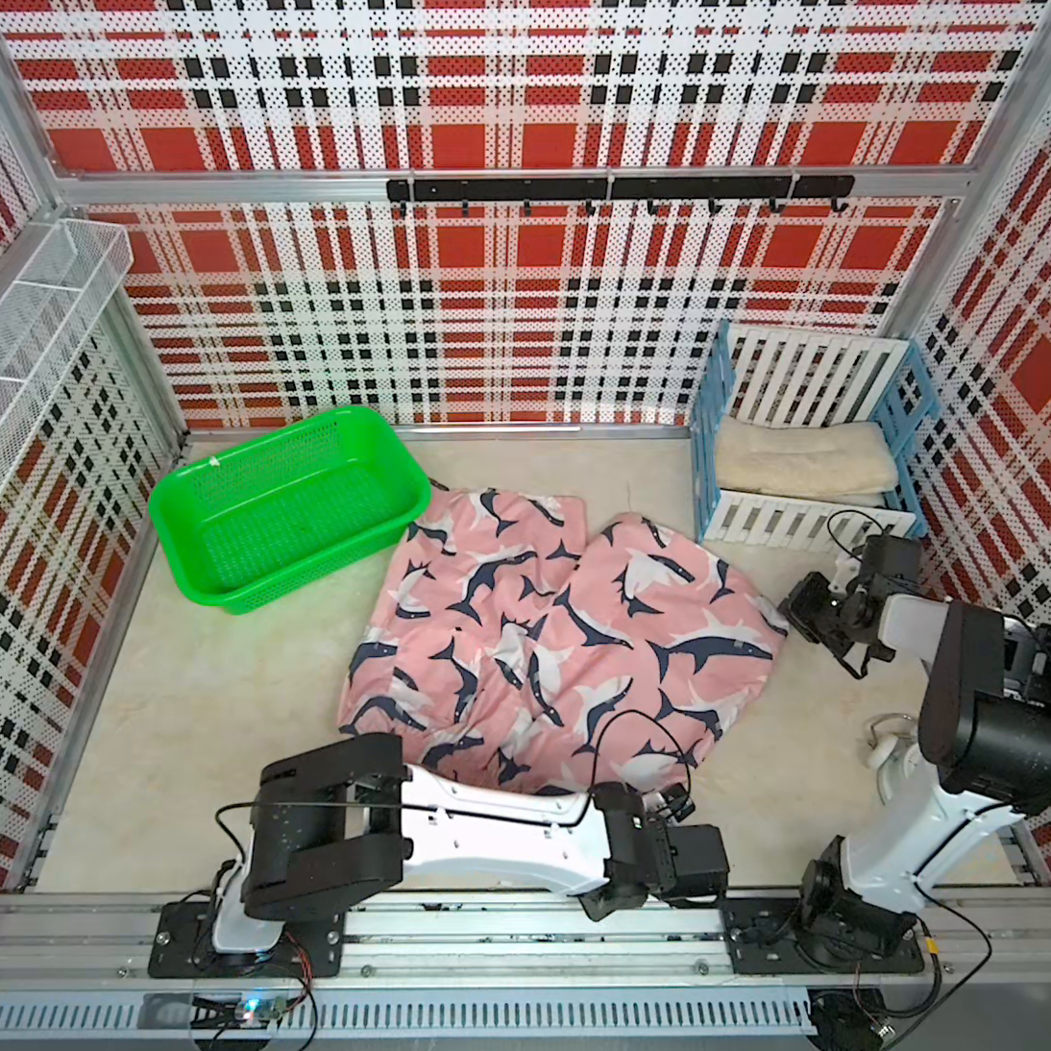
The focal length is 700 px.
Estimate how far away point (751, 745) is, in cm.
89.8
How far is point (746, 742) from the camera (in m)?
0.903
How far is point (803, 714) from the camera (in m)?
0.924
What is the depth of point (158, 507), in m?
1.031
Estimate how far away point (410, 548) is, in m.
1.006
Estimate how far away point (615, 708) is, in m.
0.908
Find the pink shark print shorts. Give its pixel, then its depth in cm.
(498, 635), 96.7 cm
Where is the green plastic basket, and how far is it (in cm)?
(259, 523), 111.0 cm
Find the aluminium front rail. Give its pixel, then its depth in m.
(392, 941), 0.759 m
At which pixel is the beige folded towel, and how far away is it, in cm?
(752, 455), 114.2 cm
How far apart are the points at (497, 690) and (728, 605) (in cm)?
35.4
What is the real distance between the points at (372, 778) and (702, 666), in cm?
60.7
